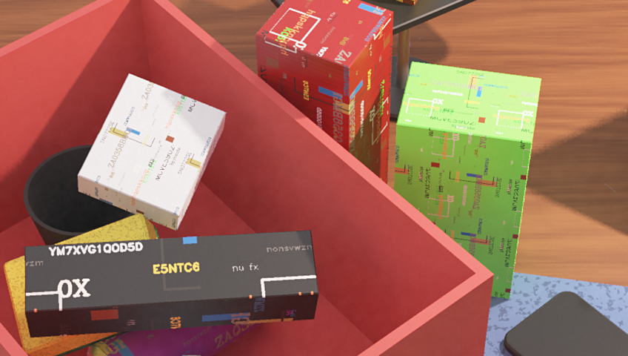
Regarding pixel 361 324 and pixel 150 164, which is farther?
pixel 361 324

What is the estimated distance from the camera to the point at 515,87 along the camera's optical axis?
975 mm

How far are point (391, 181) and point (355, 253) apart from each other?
6.98 inches

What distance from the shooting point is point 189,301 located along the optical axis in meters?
0.904

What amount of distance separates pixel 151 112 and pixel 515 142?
0.832 feet

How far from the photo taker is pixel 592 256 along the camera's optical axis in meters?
1.092

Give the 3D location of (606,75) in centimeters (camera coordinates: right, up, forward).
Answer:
(25.8, 9.0, 123.3)

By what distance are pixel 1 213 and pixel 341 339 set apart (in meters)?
0.288

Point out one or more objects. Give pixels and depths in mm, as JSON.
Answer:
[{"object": "box", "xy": [152, 152], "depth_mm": 967}]

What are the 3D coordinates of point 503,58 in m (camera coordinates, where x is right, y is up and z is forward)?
(0.170, 0.106, 1.250)

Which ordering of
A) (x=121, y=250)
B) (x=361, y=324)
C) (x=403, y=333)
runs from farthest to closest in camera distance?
1. (x=361, y=324)
2. (x=121, y=250)
3. (x=403, y=333)

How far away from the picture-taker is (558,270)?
1.083 m

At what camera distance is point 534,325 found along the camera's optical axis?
103.5cm

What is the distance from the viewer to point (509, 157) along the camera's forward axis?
0.953 metres

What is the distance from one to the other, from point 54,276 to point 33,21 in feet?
1.484

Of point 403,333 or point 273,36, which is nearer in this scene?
point 403,333

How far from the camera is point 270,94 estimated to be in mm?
974

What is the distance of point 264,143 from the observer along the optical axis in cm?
101.4
